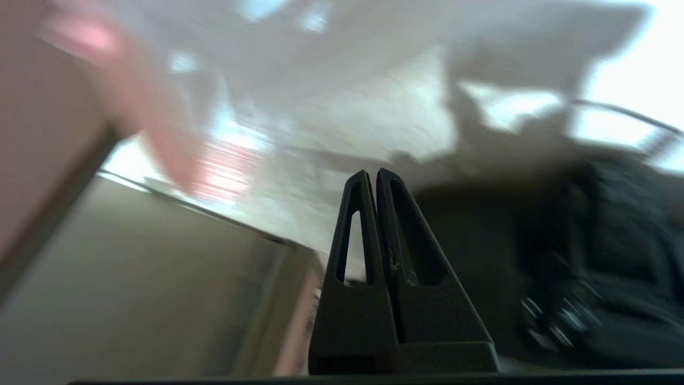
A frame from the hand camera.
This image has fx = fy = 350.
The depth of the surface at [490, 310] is 32.2 centimeters.
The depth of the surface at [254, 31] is 38.8 centimeters.
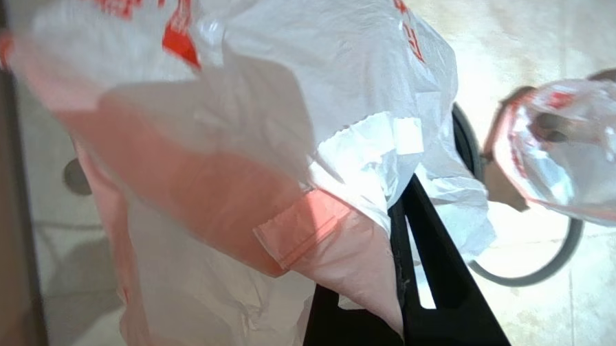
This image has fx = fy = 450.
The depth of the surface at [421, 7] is 75.7 centimeters.
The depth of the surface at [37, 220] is 69.9 centimeters.
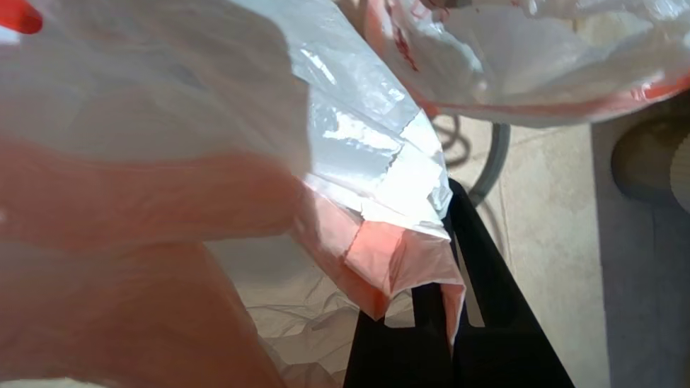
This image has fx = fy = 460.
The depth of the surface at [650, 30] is 27.5 centimeters.
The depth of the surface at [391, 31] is 51.2 centimeters.
